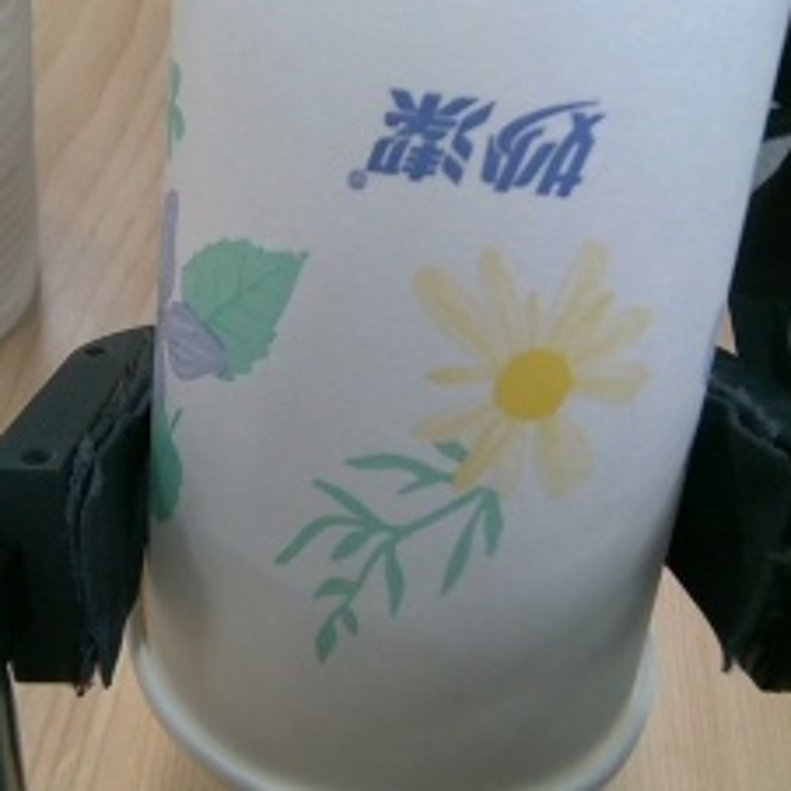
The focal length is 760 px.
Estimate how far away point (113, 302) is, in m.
0.211
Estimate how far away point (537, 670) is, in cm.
7.5
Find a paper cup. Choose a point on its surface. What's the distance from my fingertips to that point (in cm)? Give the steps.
Where the fingertips would meet: pixel (382, 385), depth: about 11.2 cm
Paper cup: pixel (449, 386), depth: about 6.4 cm
Forward = object depth - fingertip depth = 6.4 - 11.2 = -4.8 cm
Right of the fingertips: about 0.1 cm
Down from the fingertips: about -0.1 cm
Total distance = sqrt(forward^2 + right^2 + down^2) = sqrt((-4.8)^2 + 0.1^2 + (-0.1)^2) = 4.8 cm
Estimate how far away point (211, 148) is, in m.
0.065
